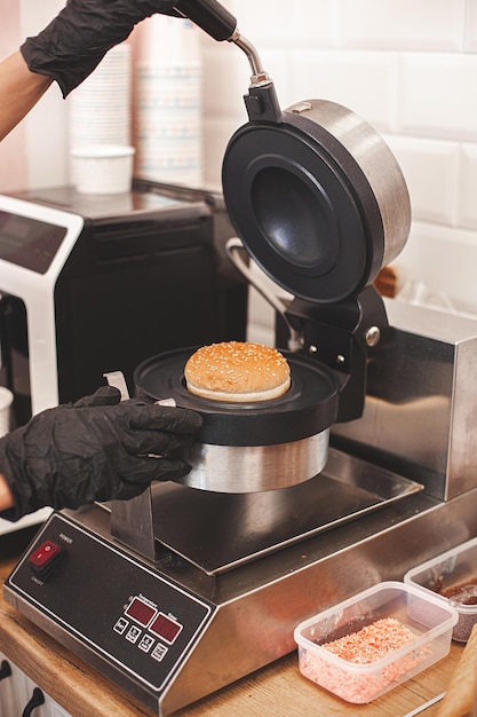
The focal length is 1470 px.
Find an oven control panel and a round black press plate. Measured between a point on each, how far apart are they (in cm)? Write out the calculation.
Oven control panel: at (110, 603), depth ≈ 133.8 cm
Round black press plate: at (248, 417), depth ≈ 128.5 cm
Offset in the image plane ≈ 21.2 cm
Depth offset = 133.8 - 128.5 = 5.3 cm
Total distance = sqrt(offset in the image plane^2 + depth offset^2) = sqrt(21.2^2 + 5.3^2) = 21.9 cm
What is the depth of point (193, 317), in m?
1.64
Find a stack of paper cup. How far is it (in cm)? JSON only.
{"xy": [168, 102], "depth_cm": 179.4}
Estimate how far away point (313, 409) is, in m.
1.31
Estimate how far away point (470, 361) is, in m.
1.44
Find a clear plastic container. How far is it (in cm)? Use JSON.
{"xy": [383, 622], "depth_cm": 138.1}
